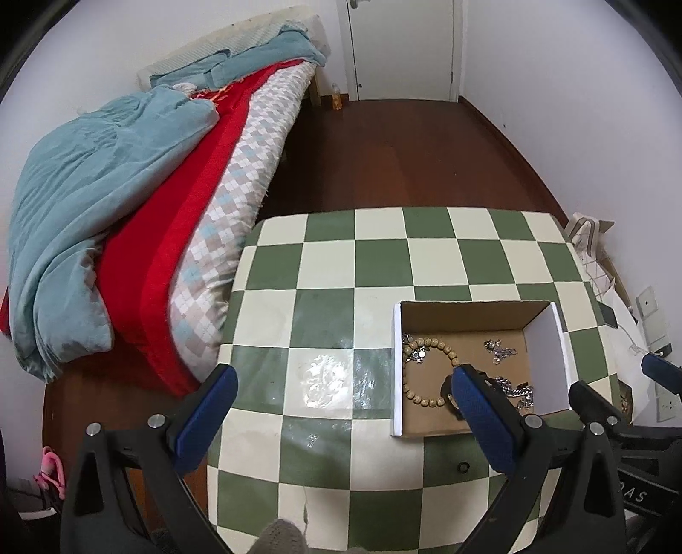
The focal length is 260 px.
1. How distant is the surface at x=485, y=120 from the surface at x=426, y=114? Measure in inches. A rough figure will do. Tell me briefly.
Somewhere around 16 in.
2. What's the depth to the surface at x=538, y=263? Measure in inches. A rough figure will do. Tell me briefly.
Depth: 12 in.
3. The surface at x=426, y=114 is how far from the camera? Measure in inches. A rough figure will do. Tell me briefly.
57 in or so.
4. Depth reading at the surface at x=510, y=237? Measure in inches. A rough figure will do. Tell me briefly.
It's roughly 13 in from the lens.
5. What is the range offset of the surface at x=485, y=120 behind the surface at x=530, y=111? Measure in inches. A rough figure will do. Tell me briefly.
19 in more distance.
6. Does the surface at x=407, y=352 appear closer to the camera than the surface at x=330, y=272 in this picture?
yes
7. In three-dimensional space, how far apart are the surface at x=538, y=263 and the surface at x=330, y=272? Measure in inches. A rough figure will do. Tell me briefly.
My estimate is 12 in.
